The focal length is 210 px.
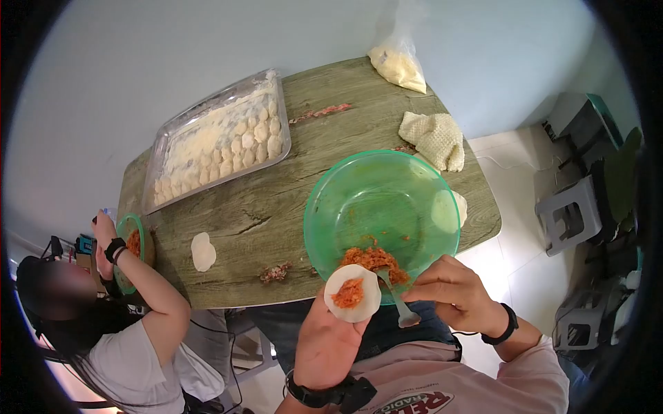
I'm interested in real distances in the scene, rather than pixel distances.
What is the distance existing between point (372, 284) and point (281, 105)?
421 millimetres

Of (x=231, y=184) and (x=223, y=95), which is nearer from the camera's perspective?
(x=231, y=184)

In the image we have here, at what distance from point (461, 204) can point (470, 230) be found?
5.4 cm

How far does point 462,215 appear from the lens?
0.343 m

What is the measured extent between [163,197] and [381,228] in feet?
1.815

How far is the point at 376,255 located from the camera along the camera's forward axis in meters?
0.338

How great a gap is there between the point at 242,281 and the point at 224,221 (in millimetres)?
139

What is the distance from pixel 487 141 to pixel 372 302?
1499mm

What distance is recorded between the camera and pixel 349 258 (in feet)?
1.121

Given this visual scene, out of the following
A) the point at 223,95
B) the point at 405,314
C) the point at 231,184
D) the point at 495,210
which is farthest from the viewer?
the point at 223,95

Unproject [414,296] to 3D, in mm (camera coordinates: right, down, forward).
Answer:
(95, 107, 201)

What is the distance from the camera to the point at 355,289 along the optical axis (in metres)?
0.230

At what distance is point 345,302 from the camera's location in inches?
8.87

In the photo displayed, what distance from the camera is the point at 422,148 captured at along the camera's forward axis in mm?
373

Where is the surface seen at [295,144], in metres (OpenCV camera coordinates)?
(-0.071, -0.121, 0.460)

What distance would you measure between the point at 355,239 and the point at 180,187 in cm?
45.8

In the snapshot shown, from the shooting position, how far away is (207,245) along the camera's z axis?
414mm

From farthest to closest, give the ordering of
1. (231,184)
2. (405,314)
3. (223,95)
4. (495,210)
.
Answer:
(223,95), (231,184), (495,210), (405,314)

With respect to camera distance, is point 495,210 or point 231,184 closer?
point 495,210

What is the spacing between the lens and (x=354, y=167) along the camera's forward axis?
0.395 metres

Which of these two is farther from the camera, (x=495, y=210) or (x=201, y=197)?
(x=201, y=197)

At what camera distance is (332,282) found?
0.763 feet

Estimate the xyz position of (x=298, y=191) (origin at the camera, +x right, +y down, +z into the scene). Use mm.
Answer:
(-56, -15, 421)
